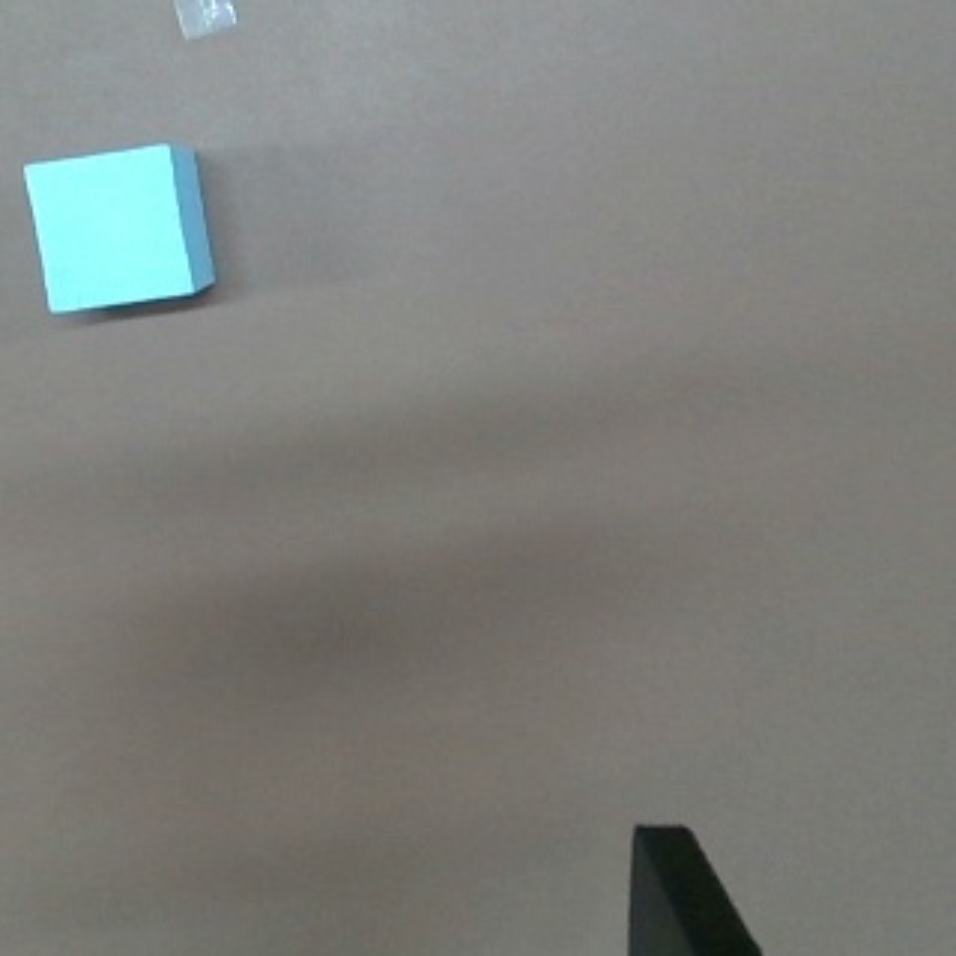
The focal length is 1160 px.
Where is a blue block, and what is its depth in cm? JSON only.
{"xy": [115, 216], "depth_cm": 46.2}
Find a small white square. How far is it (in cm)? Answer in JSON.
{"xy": [201, 1], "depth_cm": 49.0}
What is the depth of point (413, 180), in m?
0.51
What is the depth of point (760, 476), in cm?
53.6
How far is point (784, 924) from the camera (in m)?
0.58
